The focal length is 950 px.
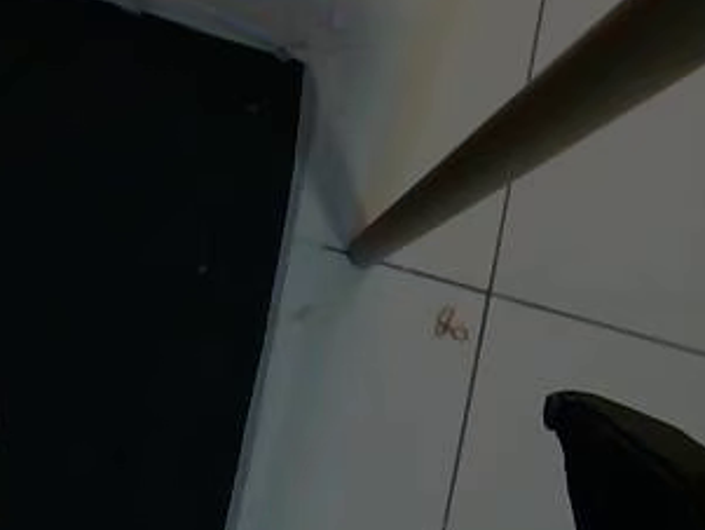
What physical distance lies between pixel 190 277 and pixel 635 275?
0.418 m

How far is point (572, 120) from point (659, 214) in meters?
0.482

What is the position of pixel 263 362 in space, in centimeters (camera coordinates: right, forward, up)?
(-6.9, 71.8, -7.4)

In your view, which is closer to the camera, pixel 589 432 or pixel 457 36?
pixel 589 432

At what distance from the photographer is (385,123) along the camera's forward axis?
0.776 m

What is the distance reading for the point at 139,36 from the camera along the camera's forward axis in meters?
0.684

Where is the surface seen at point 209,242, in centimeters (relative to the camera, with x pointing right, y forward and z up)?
(-10.7, 70.1, 1.7)

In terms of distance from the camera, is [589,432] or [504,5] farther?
[504,5]

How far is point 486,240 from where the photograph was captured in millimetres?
817

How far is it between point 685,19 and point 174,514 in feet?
1.561

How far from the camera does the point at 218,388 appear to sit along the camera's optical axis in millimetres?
700

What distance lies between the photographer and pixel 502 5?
2.740ft

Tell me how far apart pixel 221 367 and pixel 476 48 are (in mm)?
346

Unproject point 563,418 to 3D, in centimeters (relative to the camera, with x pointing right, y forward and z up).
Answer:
(2.4, 11.4, -1.8)

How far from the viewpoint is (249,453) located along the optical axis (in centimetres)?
71.0

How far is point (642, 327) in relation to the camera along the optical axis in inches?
35.18

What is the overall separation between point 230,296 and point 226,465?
12.7 centimetres

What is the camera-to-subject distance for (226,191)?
2.326 feet

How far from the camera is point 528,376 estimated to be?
32.77 inches

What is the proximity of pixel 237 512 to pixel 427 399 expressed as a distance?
184 millimetres
